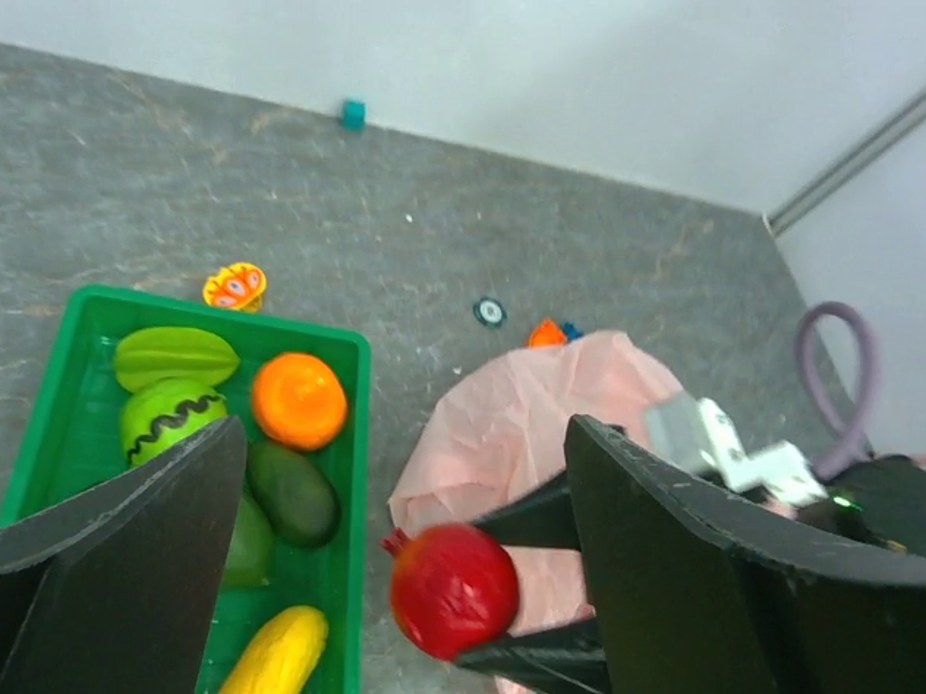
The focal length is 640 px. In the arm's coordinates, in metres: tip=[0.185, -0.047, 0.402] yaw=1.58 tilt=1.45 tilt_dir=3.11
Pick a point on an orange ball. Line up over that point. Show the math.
Orange ball: at (296, 388)
Where the gripper would land: (235, 647)
Offset right in the image ≈ 0.017 m
Offset up in the image ≈ 0.190 m
Image right, in the arm's axes = (cos(yaw), sin(yaw)) = (cos(1.58), sin(1.58)) = (-0.009, 1.000)
Image up, in the arm's axes = (-sin(yaw), cos(yaw)) = (-1.000, -0.009)
Move = offset right × image right + offset up × image up = 0.017 × (-0.009, 1.000) + 0.190 × (-1.000, -0.009) = (-0.190, 0.015) m
Goal = tip + move = (0.185, -0.047) + (-0.190, 0.015) = (-0.005, -0.032) m
Length of the move = √((-0.190)² + 0.015²) = 0.191 m
Lined up already (within 0.02 m)? 0.191 ≥ 0.02, so no
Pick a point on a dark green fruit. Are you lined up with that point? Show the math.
Dark green fruit: at (287, 483)
Where the gripper would land: (235, 647)
Offset right in the image ≈ 0.019 m
Offset up in the image ≈ 0.110 m
Image right, in the arm's axes = (cos(yaw), sin(yaw)) = (cos(1.58), sin(1.58)) = (-0.009, 1.000)
Image up, in the arm's axes = (-sin(yaw), cos(yaw)) = (-1.000, -0.009)
Move = offset right × image right + offset up × image up = 0.019 × (-0.009, 1.000) + 0.110 × (-1.000, -0.009) = (-0.110, 0.018) m
Goal = tip + move = (0.185, -0.047) + (-0.110, 0.018) = (0.075, -0.029) m
Length of the move = √((-0.110)² + 0.018²) = 0.111 m
Lined up (within 0.02 m)? 0.111 ≥ 0.02, so no
